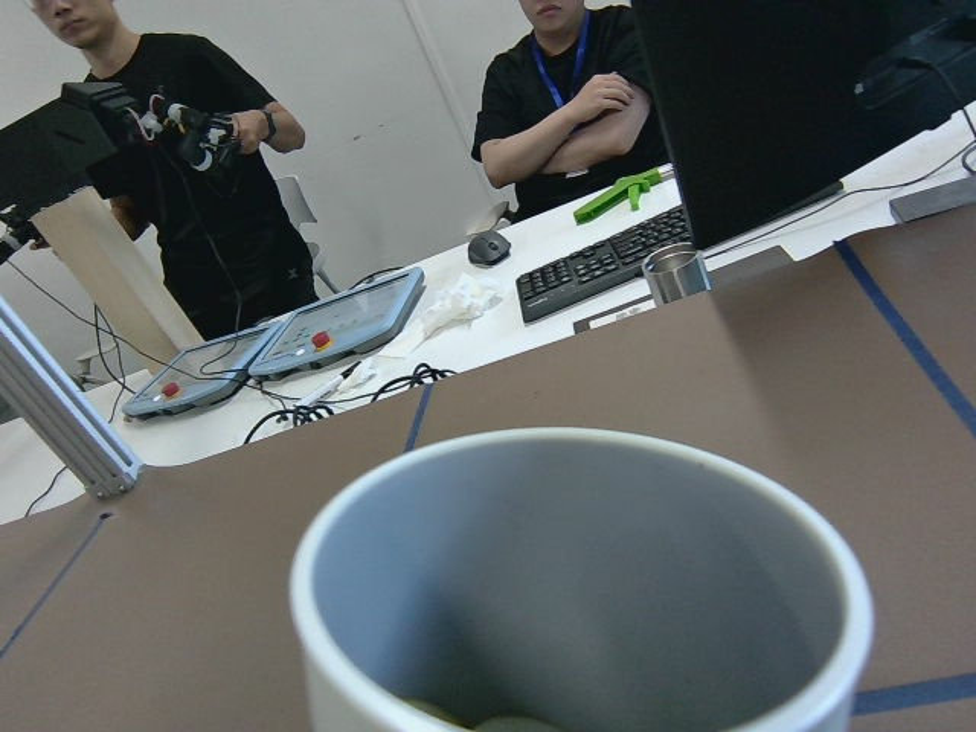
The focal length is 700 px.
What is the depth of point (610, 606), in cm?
15.0
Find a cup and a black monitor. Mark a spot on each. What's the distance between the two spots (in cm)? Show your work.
Cup: at (577, 580), depth ≈ 15.2 cm
Black monitor: at (781, 95), depth ≈ 59.2 cm
Gap across the image ≈ 35.4 cm
Depth gap = 59.2 - 15.2 = 44.0 cm
Total distance = √(gap across the image² + depth gap²) = √(35.4² + 44.0²) = 56.5 cm
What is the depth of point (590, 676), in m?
0.156
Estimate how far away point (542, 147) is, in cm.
159.1
